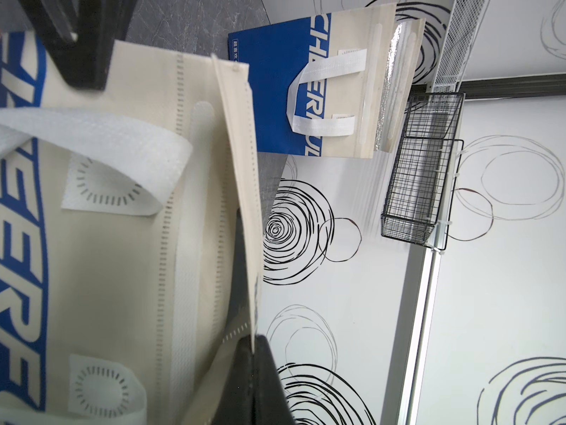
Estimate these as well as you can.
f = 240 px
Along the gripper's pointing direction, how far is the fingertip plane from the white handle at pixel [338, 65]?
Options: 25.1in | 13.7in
13.7in
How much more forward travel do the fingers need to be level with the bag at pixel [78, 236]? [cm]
2.1cm
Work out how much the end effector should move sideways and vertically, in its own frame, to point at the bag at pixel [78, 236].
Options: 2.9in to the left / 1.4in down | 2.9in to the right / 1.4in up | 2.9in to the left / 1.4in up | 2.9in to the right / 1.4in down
2.9in to the left / 1.4in up
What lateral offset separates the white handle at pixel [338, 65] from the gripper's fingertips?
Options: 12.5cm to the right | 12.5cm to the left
12.5cm to the right
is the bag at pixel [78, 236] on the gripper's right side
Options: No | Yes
No
